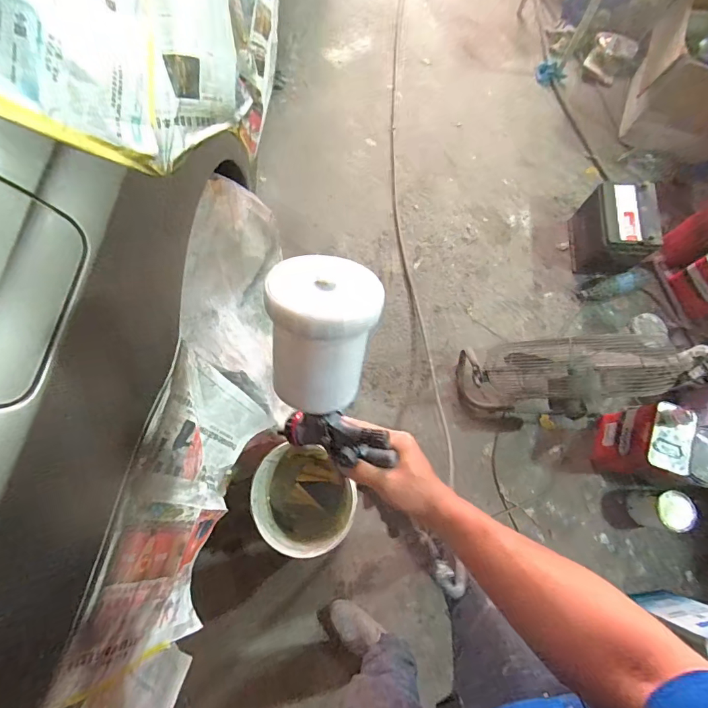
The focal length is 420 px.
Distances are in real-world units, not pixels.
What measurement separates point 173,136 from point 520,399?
1.049 meters

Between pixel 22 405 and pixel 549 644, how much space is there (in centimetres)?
57.6

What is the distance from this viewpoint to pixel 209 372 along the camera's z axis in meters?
0.792

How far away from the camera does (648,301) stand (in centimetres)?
137.6

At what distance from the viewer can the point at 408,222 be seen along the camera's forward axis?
1.437 meters

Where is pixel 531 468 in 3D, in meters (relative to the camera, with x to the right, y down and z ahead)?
(0.538, 0.349, 1.262)

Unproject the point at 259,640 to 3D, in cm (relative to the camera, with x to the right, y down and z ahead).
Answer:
(-25.9, 78.8, 112.0)

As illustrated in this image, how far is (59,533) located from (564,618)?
0.567 metres

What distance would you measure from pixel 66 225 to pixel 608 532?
1.457m

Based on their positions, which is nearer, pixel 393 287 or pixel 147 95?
pixel 147 95

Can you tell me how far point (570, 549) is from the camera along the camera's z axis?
1.199 meters

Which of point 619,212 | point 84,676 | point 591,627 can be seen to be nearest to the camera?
point 591,627

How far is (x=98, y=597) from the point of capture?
57.6 cm

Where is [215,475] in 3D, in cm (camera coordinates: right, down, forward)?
(-31.5, 27.8, 94.0)

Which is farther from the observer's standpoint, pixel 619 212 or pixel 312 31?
pixel 312 31

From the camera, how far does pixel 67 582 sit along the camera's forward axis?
1.714 ft

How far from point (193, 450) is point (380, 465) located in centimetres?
45.9

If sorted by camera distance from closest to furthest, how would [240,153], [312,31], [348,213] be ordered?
[240,153]
[348,213]
[312,31]

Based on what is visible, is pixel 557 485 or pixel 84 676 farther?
pixel 557 485

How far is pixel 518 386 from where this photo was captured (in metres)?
1.192

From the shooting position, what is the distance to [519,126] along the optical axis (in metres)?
1.510

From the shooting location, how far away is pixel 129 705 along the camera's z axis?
67.8 centimetres

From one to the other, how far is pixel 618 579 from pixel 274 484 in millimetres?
1030
